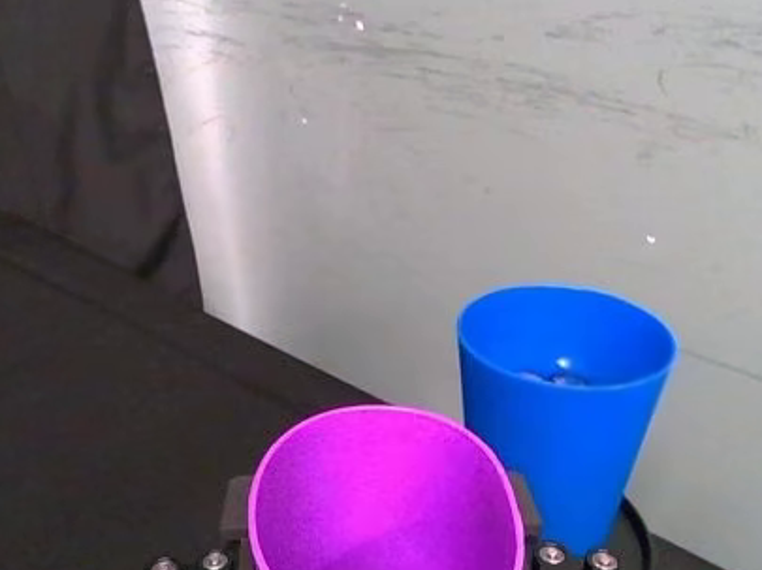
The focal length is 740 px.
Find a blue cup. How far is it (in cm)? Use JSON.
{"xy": [563, 365], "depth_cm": 25.5}
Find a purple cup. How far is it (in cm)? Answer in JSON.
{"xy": [384, 518], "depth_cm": 17.4}
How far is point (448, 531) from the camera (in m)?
0.17
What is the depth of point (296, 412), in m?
0.48
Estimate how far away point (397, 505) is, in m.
0.17
